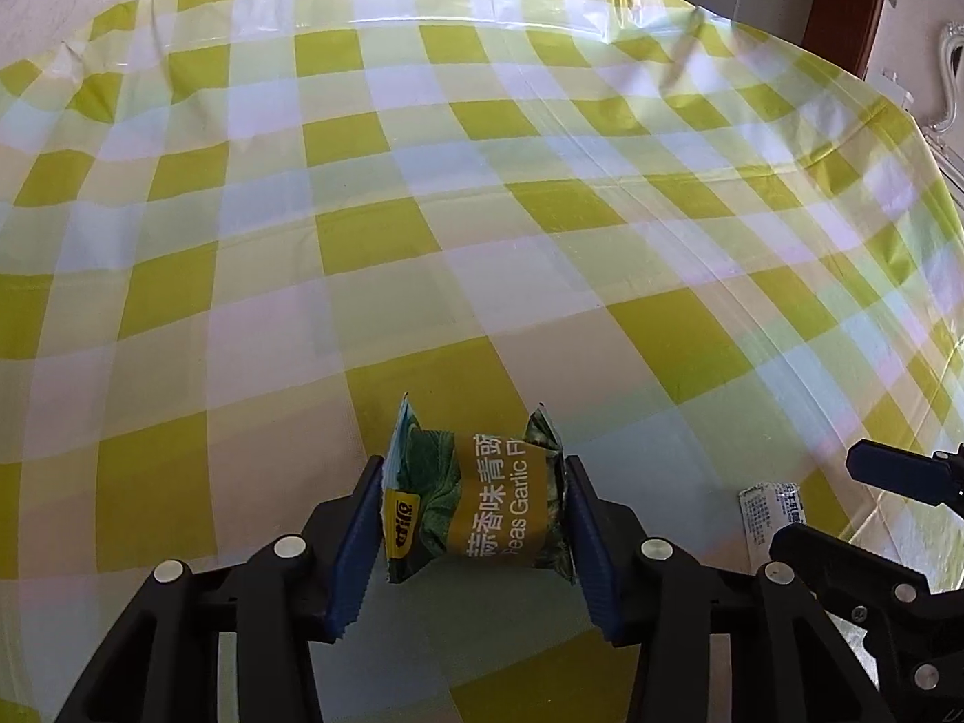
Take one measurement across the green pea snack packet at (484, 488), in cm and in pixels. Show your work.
Real size ≈ 4.6 cm
Edges: (383, 490), (563, 488)
Size in pixels = √((563 - 383)² + (490 - 488)²) = 180 px
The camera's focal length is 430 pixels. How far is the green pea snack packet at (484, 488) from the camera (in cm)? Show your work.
Distance from the camera = focal length · real size / size in pixels = 430 · 4.6 / 180 = 11.0 cm
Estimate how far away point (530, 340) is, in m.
0.17
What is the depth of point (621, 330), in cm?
17.5
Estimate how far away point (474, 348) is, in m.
0.16
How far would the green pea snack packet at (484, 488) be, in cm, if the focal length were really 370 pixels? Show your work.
Distance from the camera = focal length · real size / size in pixels = 370 · 4.6 / 180 = 9.5 cm
